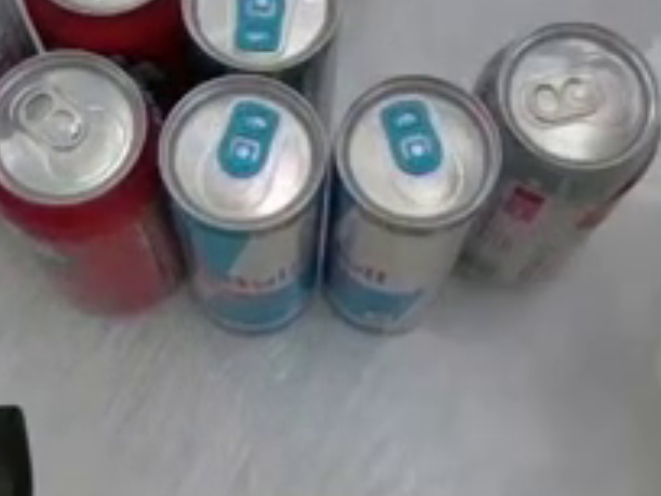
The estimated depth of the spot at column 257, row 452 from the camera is 42.9 cm.
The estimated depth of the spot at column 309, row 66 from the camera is 34.2 cm.
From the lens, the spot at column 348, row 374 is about 44.0 cm away.
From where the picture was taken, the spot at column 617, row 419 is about 43.9 cm away.
